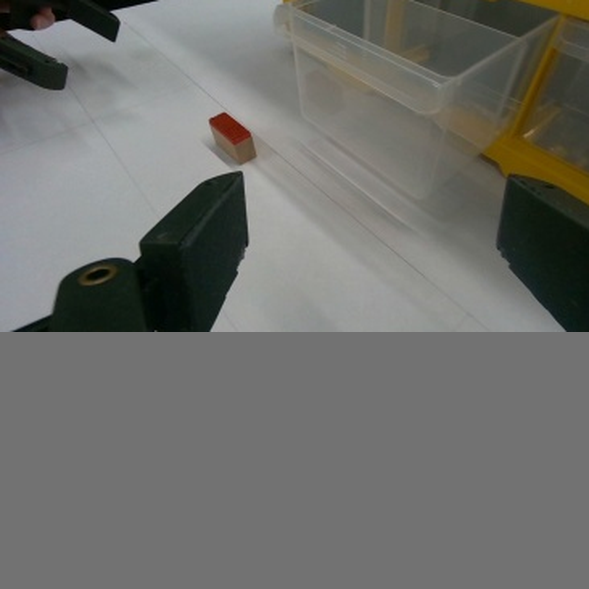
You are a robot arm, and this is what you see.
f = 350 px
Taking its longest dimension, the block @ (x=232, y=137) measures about four centimetres.
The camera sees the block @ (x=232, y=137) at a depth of twenty-four centimetres.
